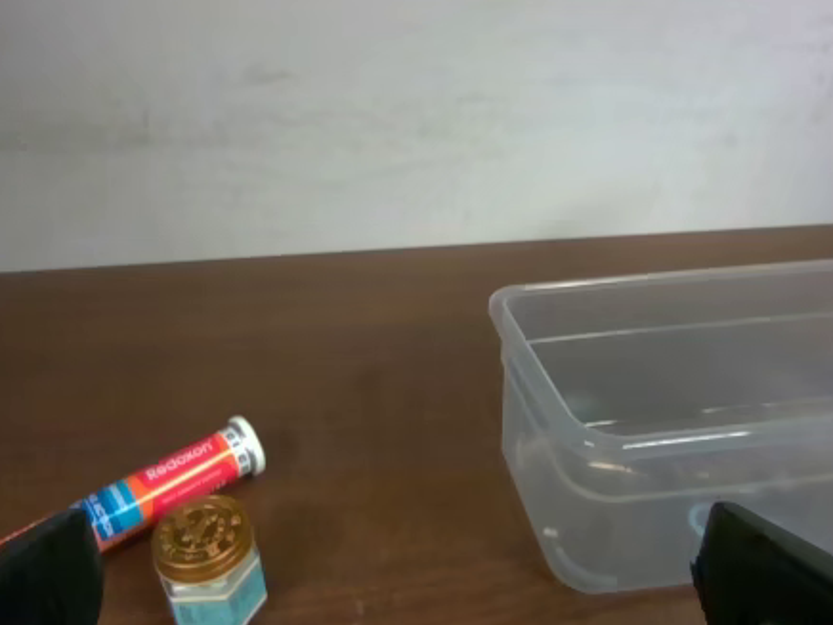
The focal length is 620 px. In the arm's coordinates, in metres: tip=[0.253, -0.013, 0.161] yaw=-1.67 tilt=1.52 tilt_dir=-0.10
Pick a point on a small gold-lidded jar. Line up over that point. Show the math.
Small gold-lidded jar: pixel (205, 555)
Where the gripper would land: below the image
Offset right in the image: about -0.079 m
Offset up in the image: about 0.101 m
Image right, in the arm's axes = (cos(yaw), sin(yaw)) = (cos(-1.67), sin(-1.67)) = (-0.099, -0.995)
Image up, in the arm's axes = (-sin(yaw), cos(yaw)) = (0.995, -0.099)
Move = offset right * image right + offset up * image up = -0.079 * (-0.099, -0.995) + 0.101 * (0.995, -0.099) = (0.108, 0.069) m
Target = tip + move = (0.253, -0.013) + (0.108, 0.069) = (0.361, 0.056) m
Distance to move = sqrt(0.108^2 + 0.069^2) = 0.128 m
Lined up before moving (within 0.02 m)? 0.128 >= 0.02, so no
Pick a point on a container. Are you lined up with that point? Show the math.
Container: pixel (791, 388)
Where the gripper would land: below the image
Offset right in the image: about 0.241 m
Offset up in the image: about 0.251 m
Image right, in the arm's axes = (cos(yaw), sin(yaw)) = (cos(-1.67), sin(-1.67)) = (-0.099, -0.995)
Image up, in the arm's axes = (-sin(yaw), cos(yaw)) = (0.995, -0.099)
Move = offset right * image right + offset up * image up = 0.241 * (-0.099, -0.995) + 0.251 * (0.995, -0.099) = (0.226, -0.265) m
Target = tip + move = (0.253, -0.013) + (0.226, -0.265) = (0.479, -0.278) m
Distance to move = sqrt(0.226^2 + (-0.265)^2) = 0.348 m
Lined up (within 0.02 m)? 0.348 >= 0.02, so no
